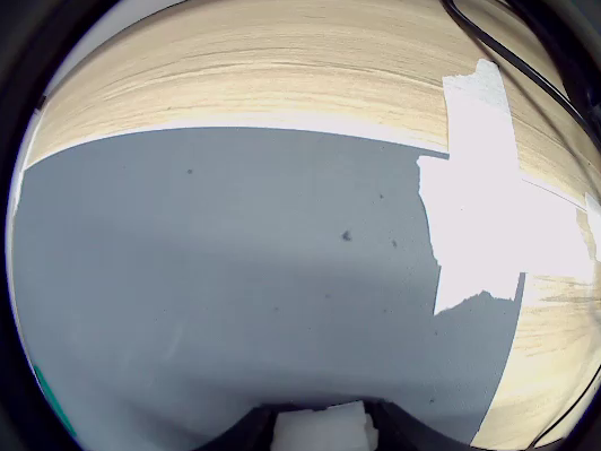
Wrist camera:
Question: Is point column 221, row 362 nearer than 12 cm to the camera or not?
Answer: Yes

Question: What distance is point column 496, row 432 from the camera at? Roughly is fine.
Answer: 7 cm

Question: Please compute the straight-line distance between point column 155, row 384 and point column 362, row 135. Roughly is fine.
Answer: 11 cm

